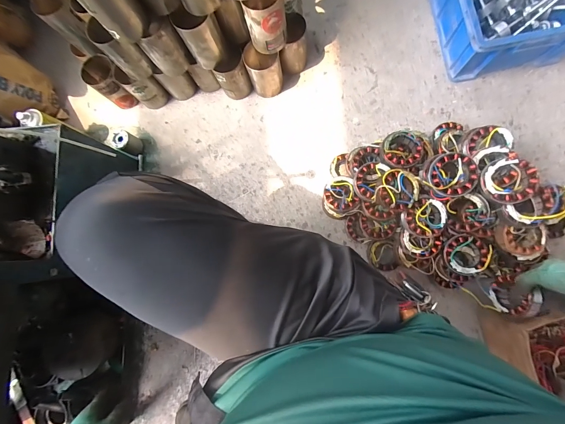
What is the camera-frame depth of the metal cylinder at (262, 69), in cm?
75.2
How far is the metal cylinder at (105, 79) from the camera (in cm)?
79.8
